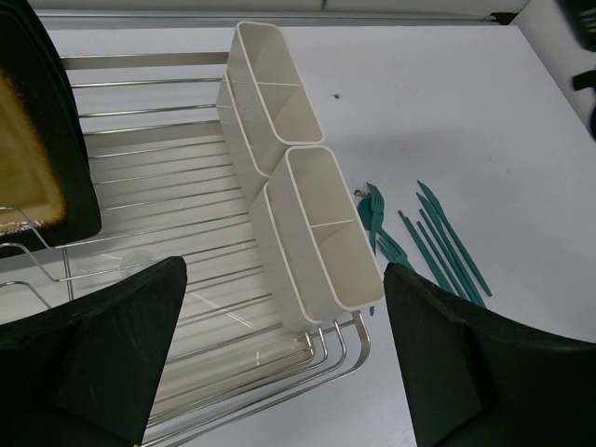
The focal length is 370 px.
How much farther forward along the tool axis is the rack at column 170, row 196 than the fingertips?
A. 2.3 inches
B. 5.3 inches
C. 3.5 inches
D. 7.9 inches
D. 7.9 inches
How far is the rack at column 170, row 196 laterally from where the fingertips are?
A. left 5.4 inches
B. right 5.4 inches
A. left 5.4 inches
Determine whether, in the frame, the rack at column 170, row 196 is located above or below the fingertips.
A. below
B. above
B. above
